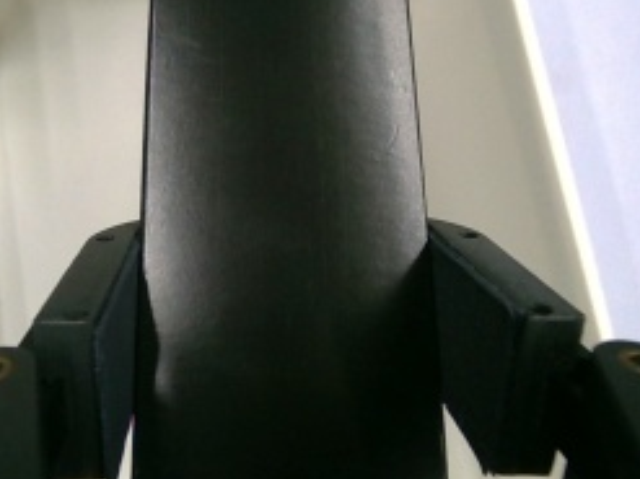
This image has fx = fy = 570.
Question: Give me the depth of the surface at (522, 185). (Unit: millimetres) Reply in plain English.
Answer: Relative to the camera, the surface at (522, 185) sits at a depth of 207 mm.

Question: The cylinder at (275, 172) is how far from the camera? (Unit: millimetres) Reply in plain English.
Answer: The cylinder at (275, 172) has a depth from the camera of 91 mm.

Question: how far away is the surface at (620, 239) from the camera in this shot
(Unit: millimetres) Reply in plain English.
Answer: In this image, the depth of the surface at (620, 239) is roughly 306 mm.

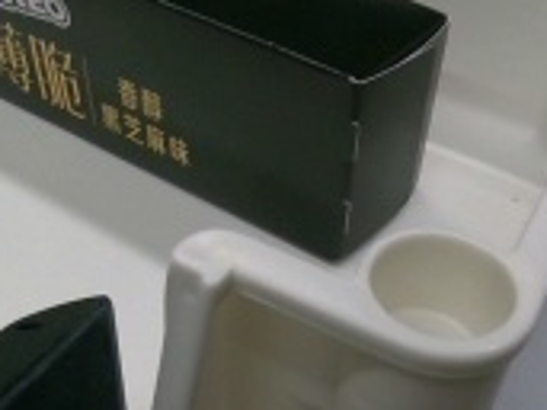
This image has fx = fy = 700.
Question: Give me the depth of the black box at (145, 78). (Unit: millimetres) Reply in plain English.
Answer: Relative to the camera, the black box at (145, 78) sits at a depth of 191 mm.

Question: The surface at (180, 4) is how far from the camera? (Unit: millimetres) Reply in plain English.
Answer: The surface at (180, 4) has a depth from the camera of 173 mm.

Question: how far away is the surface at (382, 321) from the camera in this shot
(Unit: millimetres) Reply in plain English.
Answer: In this image, the depth of the surface at (382, 321) is roughly 67 mm.

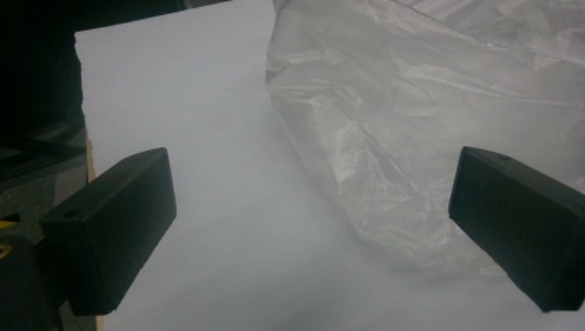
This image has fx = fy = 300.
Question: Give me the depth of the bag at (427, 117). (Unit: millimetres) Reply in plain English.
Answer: Relative to the camera, the bag at (427, 117) sits at a depth of 157 mm.

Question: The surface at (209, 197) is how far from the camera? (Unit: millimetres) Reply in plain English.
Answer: The surface at (209, 197) has a depth from the camera of 182 mm.

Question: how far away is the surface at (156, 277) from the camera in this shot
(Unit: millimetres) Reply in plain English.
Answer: In this image, the depth of the surface at (156, 277) is roughly 150 mm.

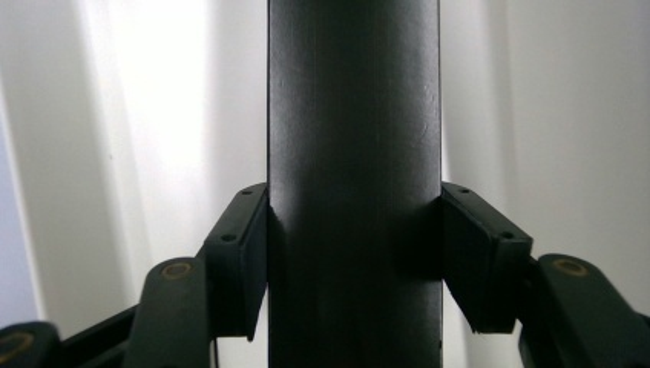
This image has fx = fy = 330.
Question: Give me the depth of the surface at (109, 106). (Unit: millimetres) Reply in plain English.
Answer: Relative to the camera, the surface at (109, 106) sits at a depth of 142 mm.

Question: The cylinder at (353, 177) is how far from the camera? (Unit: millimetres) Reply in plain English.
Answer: The cylinder at (353, 177) has a depth from the camera of 86 mm.

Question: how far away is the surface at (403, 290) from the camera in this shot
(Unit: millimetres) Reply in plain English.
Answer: In this image, the depth of the surface at (403, 290) is roughly 84 mm.

